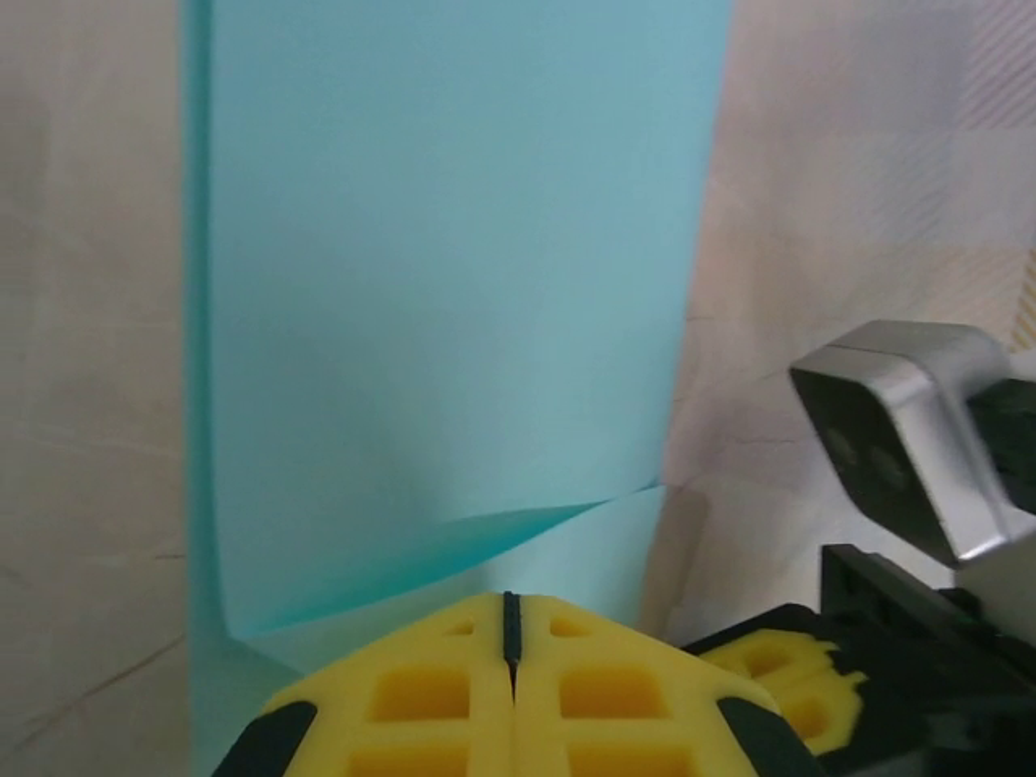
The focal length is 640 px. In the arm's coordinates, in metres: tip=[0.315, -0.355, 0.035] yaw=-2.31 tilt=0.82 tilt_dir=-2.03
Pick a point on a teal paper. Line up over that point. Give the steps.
Teal paper: at (444, 195)
Where the gripper would land: (449, 593)
Error right in the image ~ 0.001 m
Error up in the image ~ 0.062 m
Image right, in the arm's axes = (cos(yaw), sin(yaw)) = (cos(-2.31), sin(-2.31)) = (-0.674, -0.739)
Image up, in the arm's axes = (-sin(yaw), cos(yaw)) = (0.739, -0.674)
Move = error right * image right + error up * image up = 0.001 * (-0.674, -0.739) + 0.062 * (0.739, -0.674) = (0.045, -0.043) m
Goal = tip + move = (0.315, -0.355) + (0.045, -0.043) = (0.360, -0.398) m
Length of the move = sqrt(0.045**2 + (-0.043)**2) = 0.062 m
Lined up before moving (within 0.02 m)? 0.062 >= 0.02, so no
